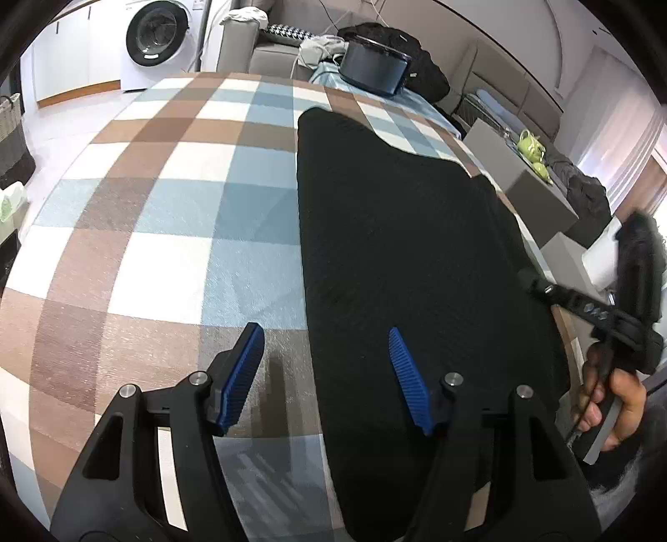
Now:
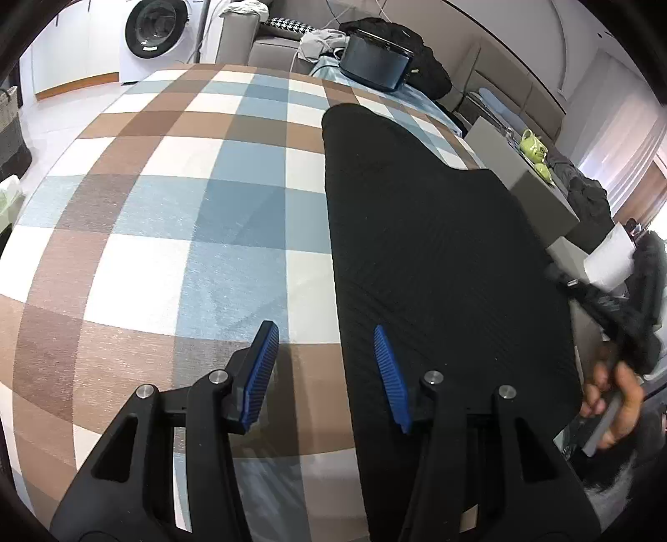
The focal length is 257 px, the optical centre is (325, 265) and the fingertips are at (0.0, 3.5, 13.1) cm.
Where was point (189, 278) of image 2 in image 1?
[212, 272]
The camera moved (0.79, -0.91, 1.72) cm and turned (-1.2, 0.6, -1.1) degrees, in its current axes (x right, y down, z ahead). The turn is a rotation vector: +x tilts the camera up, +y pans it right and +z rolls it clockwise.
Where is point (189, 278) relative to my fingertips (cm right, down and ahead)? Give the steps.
In image 1: (212, 272)
Lens distortion: too large to triangulate
Depth by eye ≈ 15.6 cm
Right of the camera ≈ -9.2 cm
Down from the camera ≈ 0.9 cm
Offset = (right, down, depth) − fingertips = (-9.2, 0.9, 15.6) − (0.0, 3.5, 13.1) = (-9.2, -2.6, 2.5) cm
Between the fingers? no
